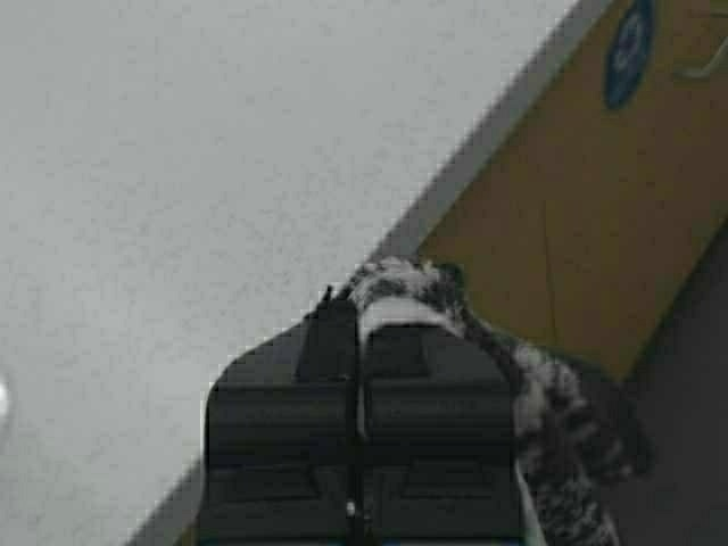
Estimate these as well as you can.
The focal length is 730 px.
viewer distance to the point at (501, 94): 42.1 cm
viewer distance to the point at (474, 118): 41.4 cm
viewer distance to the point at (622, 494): 109.7 cm
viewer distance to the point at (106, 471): 34.5 cm
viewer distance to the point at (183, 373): 36.7 cm
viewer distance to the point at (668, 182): 83.9 cm
